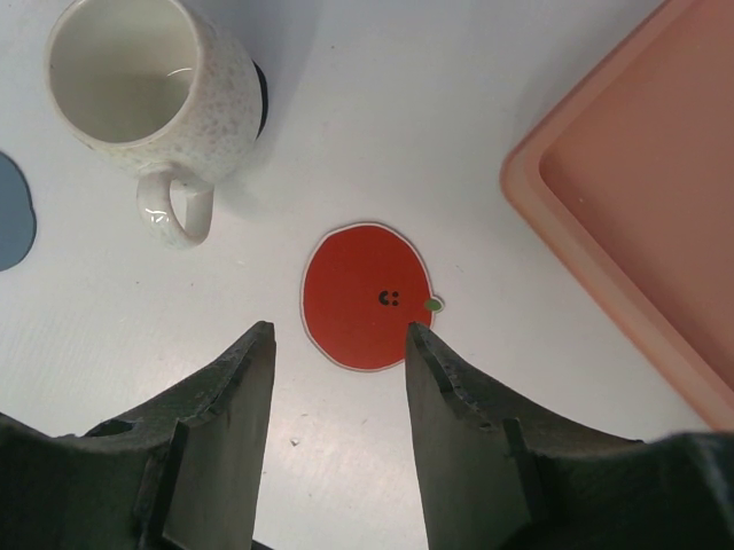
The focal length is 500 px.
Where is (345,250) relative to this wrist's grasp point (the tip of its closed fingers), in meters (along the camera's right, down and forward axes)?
(-0.005, -0.032, 0.149)

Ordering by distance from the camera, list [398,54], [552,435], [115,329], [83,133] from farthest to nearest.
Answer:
[115,329] > [398,54] > [83,133] > [552,435]

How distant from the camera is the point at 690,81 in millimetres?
266

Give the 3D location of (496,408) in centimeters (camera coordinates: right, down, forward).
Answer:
(2.2, 2.3, 8.6)

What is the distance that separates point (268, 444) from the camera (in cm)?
30.7

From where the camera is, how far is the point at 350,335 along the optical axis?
0.982 feet

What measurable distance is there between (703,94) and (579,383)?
168mm

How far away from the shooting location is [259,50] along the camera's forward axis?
11.87 inches

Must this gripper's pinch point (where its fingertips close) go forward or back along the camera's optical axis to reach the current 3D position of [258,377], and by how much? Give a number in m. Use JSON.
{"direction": "back", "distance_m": 0.036}

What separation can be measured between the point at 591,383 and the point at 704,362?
0.196ft

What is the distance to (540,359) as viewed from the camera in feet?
0.951

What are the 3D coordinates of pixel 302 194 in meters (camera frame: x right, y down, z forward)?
(-0.040, -0.049, 0.301)

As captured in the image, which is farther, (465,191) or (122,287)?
(122,287)

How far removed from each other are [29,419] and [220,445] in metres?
0.328

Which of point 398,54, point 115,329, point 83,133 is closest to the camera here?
point 83,133

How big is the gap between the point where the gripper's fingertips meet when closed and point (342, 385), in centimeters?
16.0

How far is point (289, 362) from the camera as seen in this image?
304 mm

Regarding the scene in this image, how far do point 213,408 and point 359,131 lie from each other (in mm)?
242

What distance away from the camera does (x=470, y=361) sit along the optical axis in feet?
0.964

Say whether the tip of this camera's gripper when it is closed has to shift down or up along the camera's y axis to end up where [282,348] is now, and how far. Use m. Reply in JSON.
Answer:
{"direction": "down", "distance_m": 0.029}

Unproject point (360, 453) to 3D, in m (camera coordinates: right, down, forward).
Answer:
(-0.004, 0.109, 0.301)

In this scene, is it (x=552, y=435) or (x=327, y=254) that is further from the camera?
(x=327, y=254)

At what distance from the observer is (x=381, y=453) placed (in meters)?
0.300

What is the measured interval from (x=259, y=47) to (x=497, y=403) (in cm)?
28.3

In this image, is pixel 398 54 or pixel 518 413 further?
pixel 398 54

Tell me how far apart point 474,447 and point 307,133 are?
0.257 meters

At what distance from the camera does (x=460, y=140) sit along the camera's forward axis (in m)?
0.292
